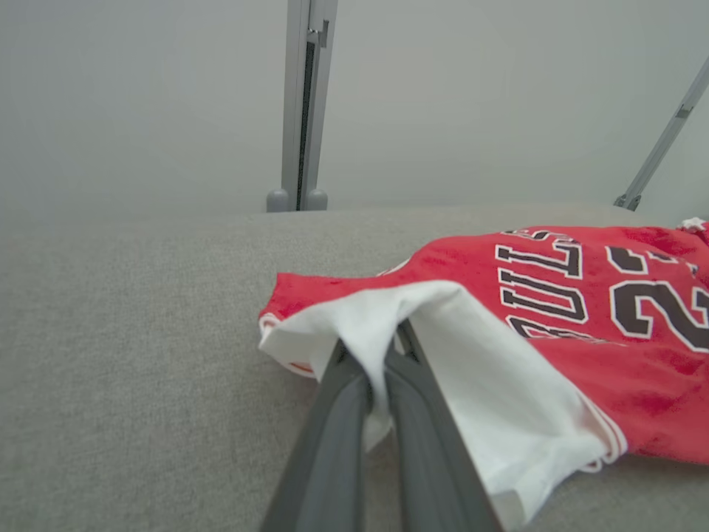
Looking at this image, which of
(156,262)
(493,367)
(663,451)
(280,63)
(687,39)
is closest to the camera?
(493,367)

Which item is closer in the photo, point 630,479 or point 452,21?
point 630,479

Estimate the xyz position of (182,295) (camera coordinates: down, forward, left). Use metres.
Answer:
(0.019, 0.227, 0.103)

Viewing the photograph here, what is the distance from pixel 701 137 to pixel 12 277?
147.3 cm

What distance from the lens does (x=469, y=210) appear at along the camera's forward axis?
434mm

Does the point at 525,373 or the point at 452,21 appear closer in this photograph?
the point at 525,373

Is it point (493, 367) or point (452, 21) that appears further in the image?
point (452, 21)

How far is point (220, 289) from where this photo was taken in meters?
0.24

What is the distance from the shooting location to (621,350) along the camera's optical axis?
0.644 ft

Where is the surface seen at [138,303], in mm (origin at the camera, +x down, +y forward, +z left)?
(22, 217, 124)

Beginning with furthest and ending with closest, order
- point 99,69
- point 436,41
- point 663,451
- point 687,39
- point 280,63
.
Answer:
point 687,39 → point 436,41 → point 280,63 → point 99,69 → point 663,451

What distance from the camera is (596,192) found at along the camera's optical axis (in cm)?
100.0

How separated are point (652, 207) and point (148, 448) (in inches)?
56.66

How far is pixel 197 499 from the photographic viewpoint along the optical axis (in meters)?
0.14

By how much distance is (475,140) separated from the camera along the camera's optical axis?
74.5cm

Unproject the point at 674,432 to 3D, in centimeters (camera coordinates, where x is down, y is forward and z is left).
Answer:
(8.8, 16.8, -16.9)

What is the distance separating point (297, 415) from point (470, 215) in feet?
1.06

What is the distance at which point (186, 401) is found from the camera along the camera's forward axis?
16.8 cm

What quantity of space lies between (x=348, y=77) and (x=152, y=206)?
1.215ft

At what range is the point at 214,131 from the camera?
56.9cm

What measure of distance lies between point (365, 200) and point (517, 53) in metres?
0.40

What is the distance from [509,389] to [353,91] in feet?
1.92

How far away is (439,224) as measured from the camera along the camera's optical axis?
1.237ft
